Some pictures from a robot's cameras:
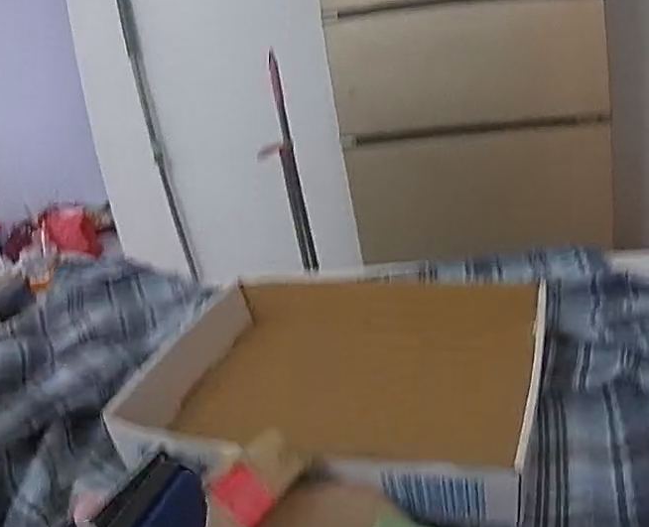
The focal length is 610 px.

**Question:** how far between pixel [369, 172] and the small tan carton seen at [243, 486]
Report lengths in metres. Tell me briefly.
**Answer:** Estimated: 0.99 m.

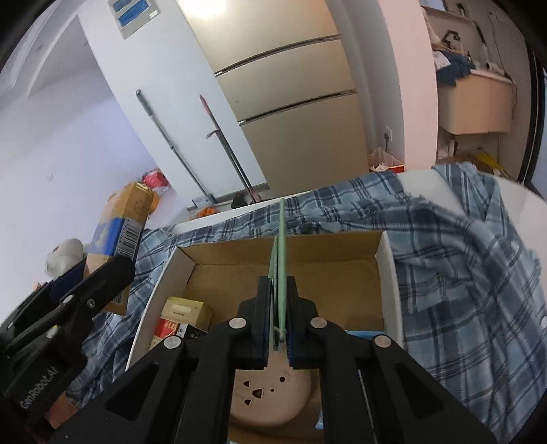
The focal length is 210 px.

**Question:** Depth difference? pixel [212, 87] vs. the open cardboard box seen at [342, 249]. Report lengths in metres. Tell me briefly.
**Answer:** Around 0.90 m deeper.

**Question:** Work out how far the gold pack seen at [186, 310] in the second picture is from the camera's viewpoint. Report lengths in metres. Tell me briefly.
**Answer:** 0.20 m.

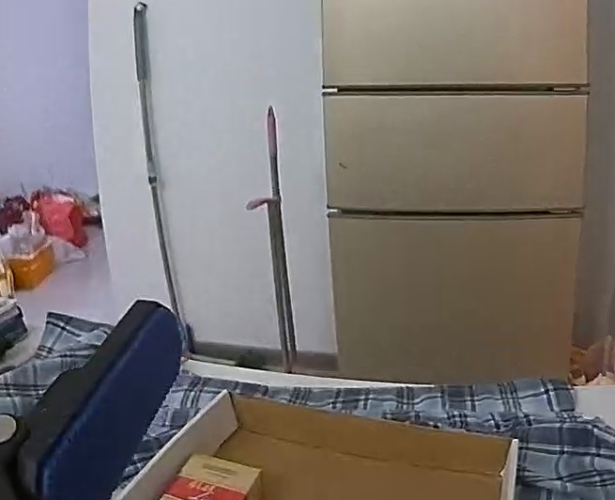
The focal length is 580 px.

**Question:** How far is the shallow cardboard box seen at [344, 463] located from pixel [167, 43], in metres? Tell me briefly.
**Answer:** About 1.55 m apart.

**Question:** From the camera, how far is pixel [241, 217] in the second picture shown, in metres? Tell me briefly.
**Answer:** Around 0.32 m.

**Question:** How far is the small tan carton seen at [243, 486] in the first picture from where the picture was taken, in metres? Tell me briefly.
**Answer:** Somewhere near 0.24 m.

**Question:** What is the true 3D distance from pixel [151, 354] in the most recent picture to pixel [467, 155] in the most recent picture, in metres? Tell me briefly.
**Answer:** Around 1.05 m.

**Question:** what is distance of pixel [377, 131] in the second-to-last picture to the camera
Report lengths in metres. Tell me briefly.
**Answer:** It's about 1.22 m away.

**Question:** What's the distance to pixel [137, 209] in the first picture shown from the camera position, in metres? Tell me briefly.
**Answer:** About 1.95 m from the camera.

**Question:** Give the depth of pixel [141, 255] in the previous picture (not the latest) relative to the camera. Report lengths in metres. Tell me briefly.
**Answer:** It's roughly 0.32 m from the lens.

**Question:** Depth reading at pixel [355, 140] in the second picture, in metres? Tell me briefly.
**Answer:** It's roughly 0.84 m from the lens.

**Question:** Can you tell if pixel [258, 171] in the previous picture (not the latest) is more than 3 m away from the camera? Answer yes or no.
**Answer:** no

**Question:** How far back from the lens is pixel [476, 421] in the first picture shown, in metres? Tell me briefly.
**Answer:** About 0.34 m from the camera.

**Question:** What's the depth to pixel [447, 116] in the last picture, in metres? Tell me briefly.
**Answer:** The depth is 1.06 m.

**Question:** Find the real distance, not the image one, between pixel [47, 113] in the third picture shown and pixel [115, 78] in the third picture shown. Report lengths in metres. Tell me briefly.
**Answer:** That's roughly 1.73 m.

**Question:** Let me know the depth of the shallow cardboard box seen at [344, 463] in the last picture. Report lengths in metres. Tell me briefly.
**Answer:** Roughly 0.45 m.

